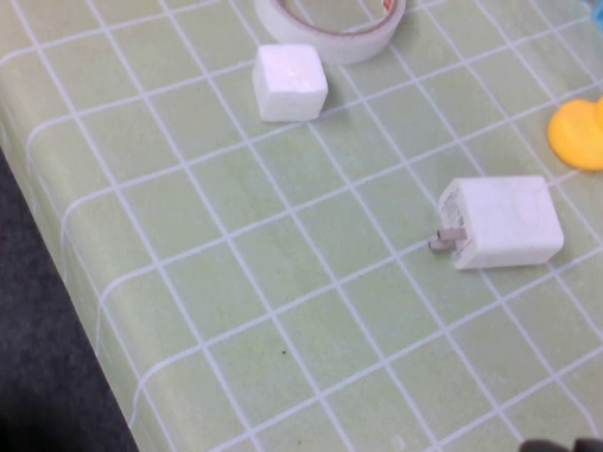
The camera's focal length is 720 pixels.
For the white cube at (287,76), is its width over 6.2 centimetres? Answer in JSON.
Answer: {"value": false}
